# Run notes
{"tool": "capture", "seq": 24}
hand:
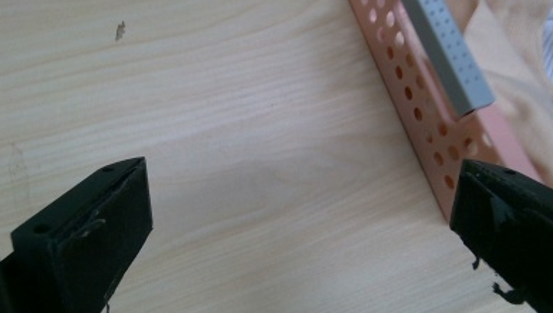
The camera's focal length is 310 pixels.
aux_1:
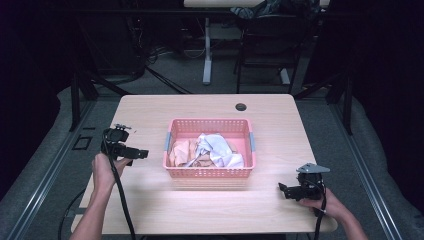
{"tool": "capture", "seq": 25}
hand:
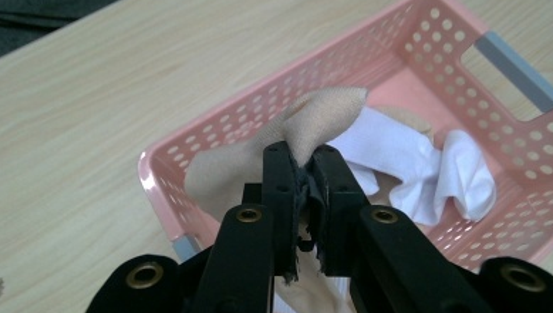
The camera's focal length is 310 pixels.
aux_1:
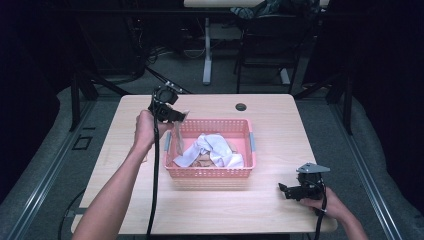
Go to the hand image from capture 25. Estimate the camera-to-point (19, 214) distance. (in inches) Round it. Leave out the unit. 11
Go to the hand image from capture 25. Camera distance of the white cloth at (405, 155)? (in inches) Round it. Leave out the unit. 10
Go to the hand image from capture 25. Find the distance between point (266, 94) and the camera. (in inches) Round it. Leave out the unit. 10
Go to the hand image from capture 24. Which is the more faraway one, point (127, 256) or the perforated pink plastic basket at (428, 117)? perforated pink plastic basket at (428, 117)
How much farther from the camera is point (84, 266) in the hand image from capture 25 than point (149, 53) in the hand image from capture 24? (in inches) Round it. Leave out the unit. 2
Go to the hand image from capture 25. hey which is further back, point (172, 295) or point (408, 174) point (408, 174)
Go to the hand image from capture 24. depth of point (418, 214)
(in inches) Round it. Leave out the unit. 8
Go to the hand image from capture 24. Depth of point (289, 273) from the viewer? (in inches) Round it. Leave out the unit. 7
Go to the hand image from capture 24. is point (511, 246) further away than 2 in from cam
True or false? True.
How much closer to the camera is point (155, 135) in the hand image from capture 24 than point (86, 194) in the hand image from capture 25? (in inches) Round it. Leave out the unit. 3
